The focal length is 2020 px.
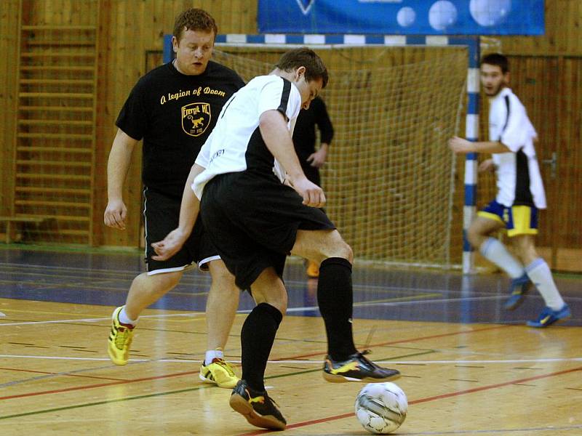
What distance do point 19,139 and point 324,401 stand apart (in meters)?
21.0

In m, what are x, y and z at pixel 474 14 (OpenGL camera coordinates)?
(2.10, 2.33, -23.11)

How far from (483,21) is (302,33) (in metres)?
2.42

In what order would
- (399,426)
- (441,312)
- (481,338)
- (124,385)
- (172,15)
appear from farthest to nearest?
(172,15), (441,312), (481,338), (124,385), (399,426)

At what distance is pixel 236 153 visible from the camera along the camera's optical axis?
7.02 meters

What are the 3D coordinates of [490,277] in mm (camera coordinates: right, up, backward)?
(2101, -631, -21297)

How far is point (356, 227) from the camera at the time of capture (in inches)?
980

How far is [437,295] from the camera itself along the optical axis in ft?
56.1

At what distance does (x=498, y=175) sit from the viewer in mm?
13664

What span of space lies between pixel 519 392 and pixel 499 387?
23 cm

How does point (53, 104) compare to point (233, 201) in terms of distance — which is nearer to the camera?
point (233, 201)

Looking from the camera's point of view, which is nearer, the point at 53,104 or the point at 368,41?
the point at 368,41

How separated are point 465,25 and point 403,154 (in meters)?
2.12

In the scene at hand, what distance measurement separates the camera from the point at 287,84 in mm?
6937

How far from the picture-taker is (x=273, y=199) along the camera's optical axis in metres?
6.89

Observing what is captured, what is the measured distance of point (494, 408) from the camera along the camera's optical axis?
7.53m

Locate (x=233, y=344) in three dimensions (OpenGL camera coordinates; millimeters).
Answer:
(-311, -687, -11016)

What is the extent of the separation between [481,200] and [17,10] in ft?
25.3

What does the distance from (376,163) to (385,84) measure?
98cm

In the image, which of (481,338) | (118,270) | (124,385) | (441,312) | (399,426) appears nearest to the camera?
(399,426)

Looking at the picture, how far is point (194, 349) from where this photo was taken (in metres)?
10.4

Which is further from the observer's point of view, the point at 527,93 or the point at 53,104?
the point at 53,104

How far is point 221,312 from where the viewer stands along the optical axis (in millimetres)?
8875
